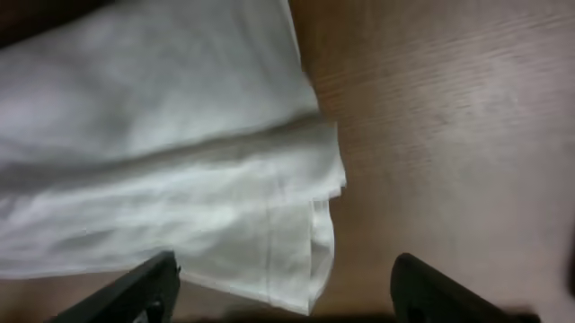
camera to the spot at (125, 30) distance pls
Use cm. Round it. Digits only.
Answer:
11
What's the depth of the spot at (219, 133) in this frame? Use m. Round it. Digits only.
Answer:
0.14
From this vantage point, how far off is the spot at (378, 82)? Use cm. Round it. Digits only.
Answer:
12
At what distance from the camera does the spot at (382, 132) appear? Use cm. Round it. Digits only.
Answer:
14
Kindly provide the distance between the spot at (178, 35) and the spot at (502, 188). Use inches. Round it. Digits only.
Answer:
7
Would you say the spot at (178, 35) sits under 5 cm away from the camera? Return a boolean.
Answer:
false
